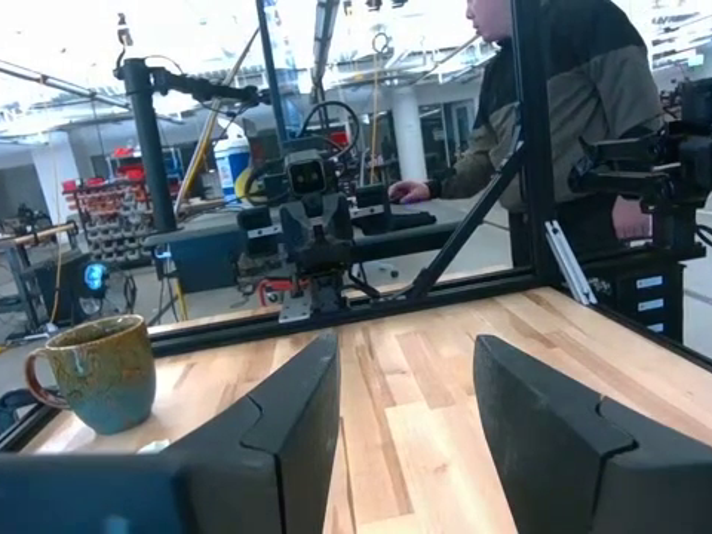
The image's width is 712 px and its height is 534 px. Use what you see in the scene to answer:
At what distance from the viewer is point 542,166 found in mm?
766

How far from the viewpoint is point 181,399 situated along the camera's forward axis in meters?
0.59

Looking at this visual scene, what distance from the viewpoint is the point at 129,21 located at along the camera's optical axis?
4145 mm

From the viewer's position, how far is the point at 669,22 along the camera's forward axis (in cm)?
397.5

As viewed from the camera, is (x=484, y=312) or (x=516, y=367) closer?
(x=516, y=367)

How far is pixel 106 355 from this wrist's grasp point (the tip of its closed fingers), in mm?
487

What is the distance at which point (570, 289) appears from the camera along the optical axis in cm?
73.5

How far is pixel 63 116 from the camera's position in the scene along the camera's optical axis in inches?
169.41

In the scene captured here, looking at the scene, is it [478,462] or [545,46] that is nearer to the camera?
[478,462]

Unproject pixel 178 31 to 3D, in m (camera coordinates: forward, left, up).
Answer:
(4.254, 1.561, 2.073)

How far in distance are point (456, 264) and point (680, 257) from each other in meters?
0.38

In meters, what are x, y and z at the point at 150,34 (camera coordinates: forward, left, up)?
(4.214, 1.793, 2.028)

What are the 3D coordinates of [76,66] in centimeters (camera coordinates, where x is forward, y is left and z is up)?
(414.2, 239.7, 172.4)

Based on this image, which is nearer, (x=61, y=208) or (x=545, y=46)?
(x=545, y=46)

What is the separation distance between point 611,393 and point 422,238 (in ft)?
1.96

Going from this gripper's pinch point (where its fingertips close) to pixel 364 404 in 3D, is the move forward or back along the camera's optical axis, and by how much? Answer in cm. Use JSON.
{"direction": "forward", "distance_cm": 40.6}

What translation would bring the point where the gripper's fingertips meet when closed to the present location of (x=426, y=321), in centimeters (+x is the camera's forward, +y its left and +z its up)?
(60.1, -9.3, -6.0)

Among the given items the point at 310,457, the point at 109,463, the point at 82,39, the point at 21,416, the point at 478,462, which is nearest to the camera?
the point at 109,463

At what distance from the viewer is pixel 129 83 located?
1.07 metres

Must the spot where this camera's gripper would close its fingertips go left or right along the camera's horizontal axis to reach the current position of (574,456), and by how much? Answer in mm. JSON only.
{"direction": "right", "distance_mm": 18}

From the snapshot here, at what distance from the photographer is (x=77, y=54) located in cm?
411.2

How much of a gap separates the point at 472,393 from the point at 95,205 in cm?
456.5

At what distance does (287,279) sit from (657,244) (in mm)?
642

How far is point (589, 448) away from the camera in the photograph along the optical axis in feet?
0.20

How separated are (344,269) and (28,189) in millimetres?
4641

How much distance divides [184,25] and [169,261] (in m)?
3.91

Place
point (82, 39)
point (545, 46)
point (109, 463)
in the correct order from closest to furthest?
1. point (109, 463)
2. point (545, 46)
3. point (82, 39)
